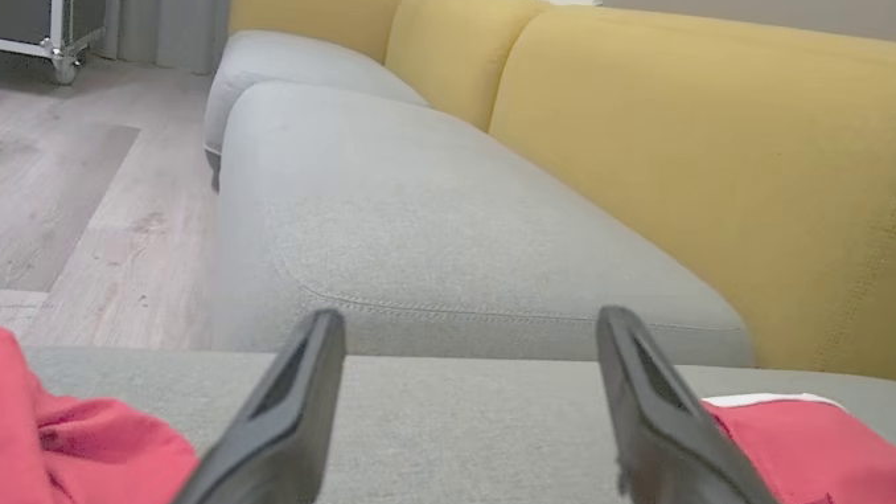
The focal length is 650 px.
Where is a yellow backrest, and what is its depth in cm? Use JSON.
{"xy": [843, 167], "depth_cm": 70.7}
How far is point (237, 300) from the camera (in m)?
0.61
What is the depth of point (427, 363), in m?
0.41
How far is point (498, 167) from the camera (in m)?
1.04
